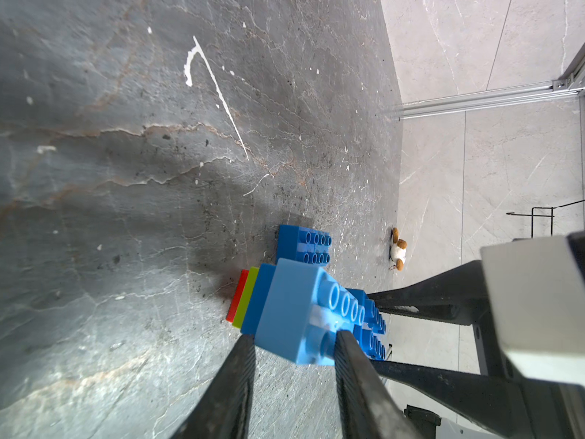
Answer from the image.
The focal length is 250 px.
The spot at column 143, row 401 is less than 90 mm from camera, true? (yes/no)
no

depth from camera for the spot at column 516, row 338
about 67 mm

Estimate how far from the lens the spot at column 65, row 397 is.
about 92 mm

